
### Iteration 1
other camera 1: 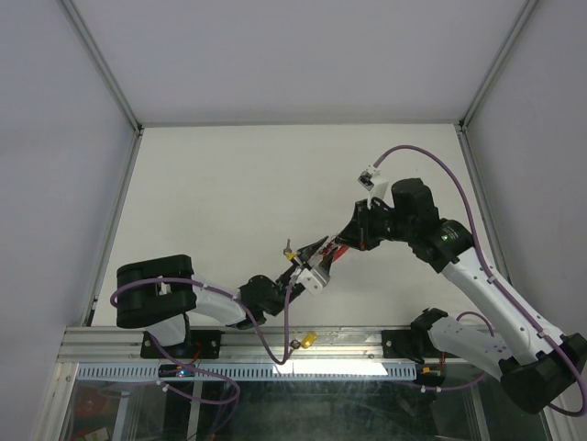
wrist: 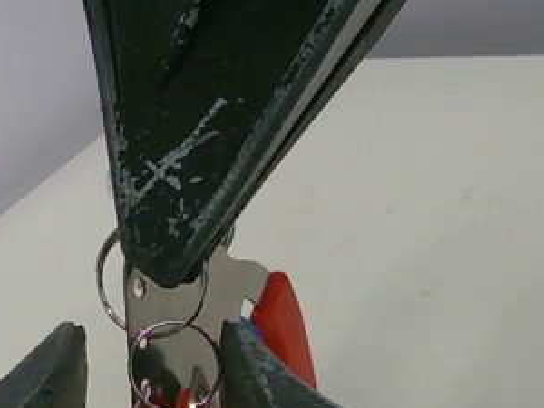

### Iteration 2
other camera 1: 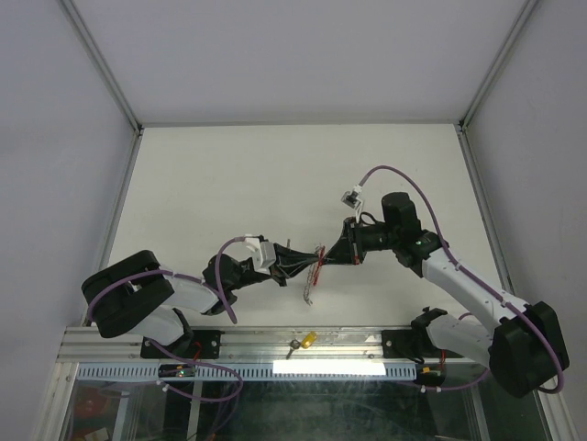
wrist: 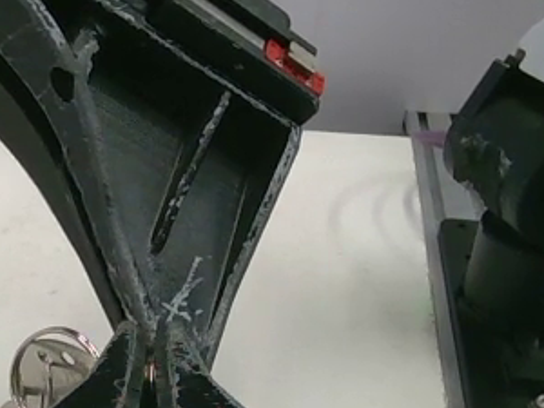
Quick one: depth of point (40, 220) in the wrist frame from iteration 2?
52.2 centimeters
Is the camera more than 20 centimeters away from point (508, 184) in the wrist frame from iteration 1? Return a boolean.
true
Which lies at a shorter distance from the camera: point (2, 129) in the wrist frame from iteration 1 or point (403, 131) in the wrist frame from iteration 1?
point (403, 131) in the wrist frame from iteration 1
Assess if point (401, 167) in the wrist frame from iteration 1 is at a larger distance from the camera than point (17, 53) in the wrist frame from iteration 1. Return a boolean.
false
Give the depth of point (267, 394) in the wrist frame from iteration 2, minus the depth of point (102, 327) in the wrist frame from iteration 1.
-10.1 centimeters
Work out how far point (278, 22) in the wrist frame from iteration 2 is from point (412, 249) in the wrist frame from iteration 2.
34.3 centimeters
